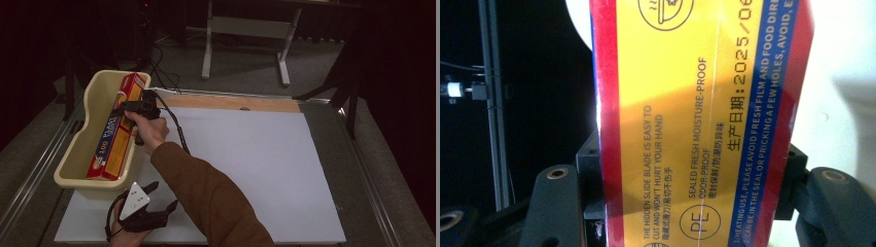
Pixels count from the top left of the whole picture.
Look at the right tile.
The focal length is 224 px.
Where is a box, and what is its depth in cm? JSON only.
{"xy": [697, 117], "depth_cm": 6.4}
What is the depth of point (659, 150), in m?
0.068
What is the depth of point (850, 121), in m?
0.175
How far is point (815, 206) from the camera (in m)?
0.062
